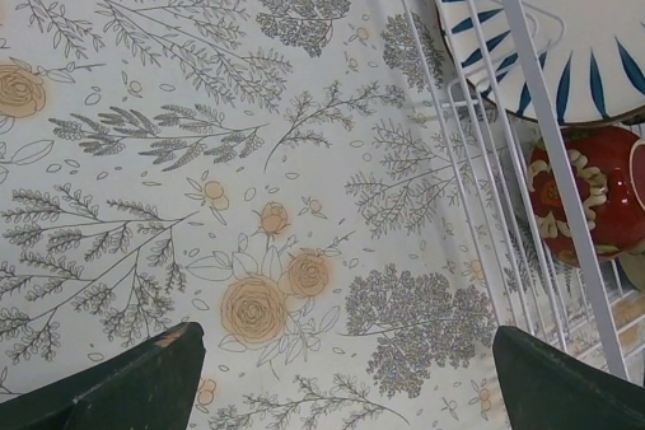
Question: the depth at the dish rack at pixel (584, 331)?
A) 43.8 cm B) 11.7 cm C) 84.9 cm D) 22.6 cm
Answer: A

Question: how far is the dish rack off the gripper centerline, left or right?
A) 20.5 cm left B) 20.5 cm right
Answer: B

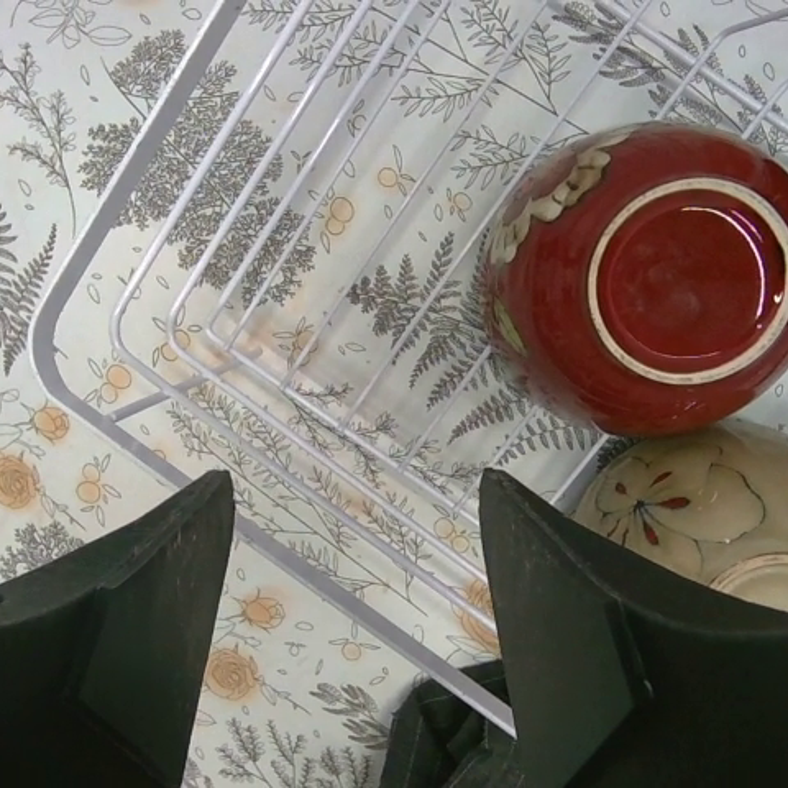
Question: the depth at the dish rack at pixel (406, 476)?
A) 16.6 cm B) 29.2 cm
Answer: B

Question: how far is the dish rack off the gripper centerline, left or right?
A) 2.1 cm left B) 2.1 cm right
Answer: B

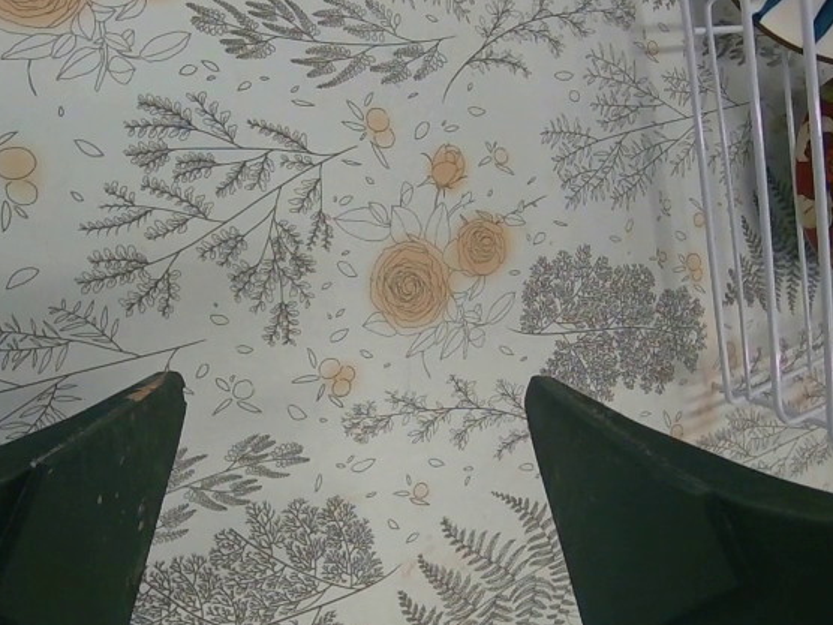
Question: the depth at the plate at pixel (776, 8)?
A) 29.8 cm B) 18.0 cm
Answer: A

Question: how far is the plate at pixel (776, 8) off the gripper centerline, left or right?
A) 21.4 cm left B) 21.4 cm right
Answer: B

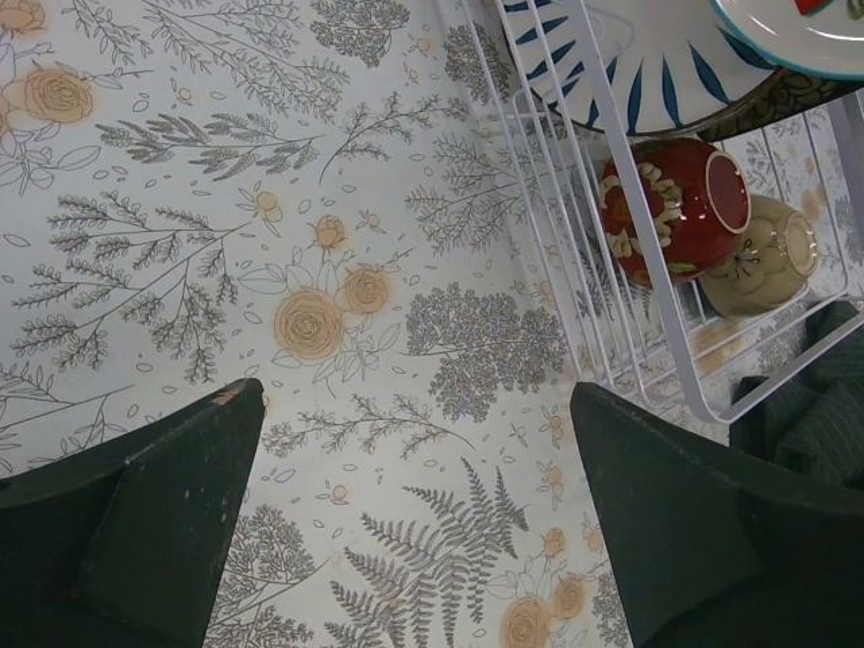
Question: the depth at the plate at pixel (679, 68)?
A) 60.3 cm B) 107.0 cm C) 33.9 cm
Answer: C

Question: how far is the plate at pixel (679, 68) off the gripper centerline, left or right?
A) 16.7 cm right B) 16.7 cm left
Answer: A

